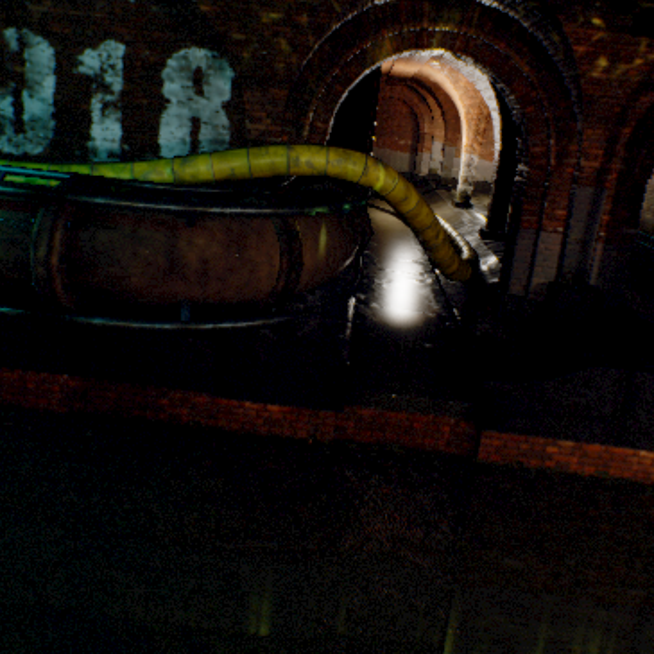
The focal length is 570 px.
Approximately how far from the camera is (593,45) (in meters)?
6.91

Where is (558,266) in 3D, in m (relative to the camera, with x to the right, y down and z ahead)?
(3.66, -1.02, 8.91)

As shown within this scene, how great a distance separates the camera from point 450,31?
25.5ft

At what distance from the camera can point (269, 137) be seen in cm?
831

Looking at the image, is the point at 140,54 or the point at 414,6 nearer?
the point at 414,6

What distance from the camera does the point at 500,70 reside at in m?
7.94

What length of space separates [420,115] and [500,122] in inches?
589

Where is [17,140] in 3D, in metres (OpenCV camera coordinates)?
(-4.90, -3.00, 8.84)

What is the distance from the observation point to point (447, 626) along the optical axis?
8.64 metres

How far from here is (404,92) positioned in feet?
86.0

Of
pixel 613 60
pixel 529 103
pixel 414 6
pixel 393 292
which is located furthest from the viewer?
pixel 393 292

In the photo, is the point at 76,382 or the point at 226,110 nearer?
the point at 76,382

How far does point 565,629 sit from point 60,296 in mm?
7781

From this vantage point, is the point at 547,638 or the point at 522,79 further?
the point at 547,638

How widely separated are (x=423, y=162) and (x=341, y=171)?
21.7 m

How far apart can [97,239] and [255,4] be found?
13.6ft

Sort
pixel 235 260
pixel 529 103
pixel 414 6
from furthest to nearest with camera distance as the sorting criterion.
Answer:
1. pixel 529 103
2. pixel 414 6
3. pixel 235 260

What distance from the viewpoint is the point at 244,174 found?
7.11m

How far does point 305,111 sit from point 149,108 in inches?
96.1

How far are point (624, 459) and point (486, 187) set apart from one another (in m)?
22.6

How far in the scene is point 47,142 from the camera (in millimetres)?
8813

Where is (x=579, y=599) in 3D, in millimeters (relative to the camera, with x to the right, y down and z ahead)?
(3381, 3505, 8291)

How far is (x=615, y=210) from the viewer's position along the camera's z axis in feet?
27.7
